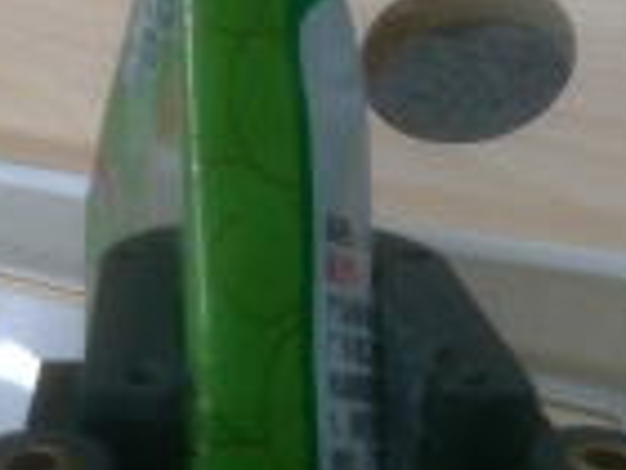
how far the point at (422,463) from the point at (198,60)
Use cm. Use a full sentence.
distance from the point at (422,463) to the point at (198,60) is roughly 3.8cm
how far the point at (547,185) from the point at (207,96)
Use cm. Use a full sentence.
distance from the point at (547,185) to the point at (207,96) is roughly 15.5cm
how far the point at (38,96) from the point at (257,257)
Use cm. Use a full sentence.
distance from the point at (38,96) to the point at (257,257) is roughly 20.5cm
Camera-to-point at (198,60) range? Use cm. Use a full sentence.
The distance from the camera to the point at (198,60) is 8.4cm.
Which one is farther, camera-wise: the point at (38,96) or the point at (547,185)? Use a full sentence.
Looking at the point at (38,96) and the point at (547,185), the one further back is the point at (38,96).
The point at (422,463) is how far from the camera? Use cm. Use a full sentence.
The distance from the camera to the point at (422,463) comes out to 7.9cm.
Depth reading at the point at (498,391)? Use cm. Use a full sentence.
Seen from the camera, the point at (498,391) lies at a depth of 7.8cm.
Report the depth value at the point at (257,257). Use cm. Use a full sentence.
In camera coordinates, the point at (257,257) has a depth of 8.2cm.
